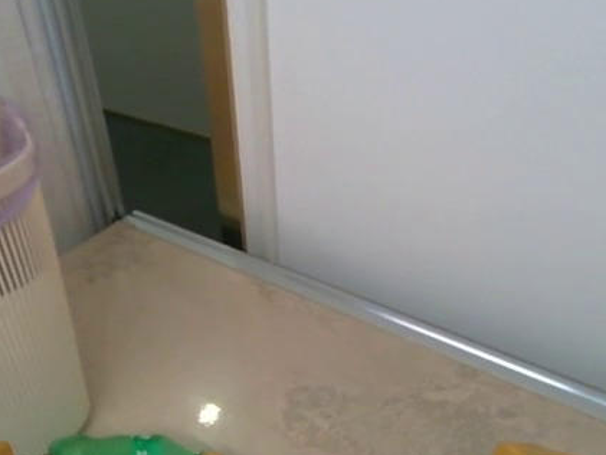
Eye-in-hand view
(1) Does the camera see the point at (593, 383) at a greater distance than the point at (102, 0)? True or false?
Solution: false
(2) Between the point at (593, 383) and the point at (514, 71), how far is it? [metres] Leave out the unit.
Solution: 0.375
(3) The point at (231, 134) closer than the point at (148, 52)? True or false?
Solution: true
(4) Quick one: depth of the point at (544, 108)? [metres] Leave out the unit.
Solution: 0.586
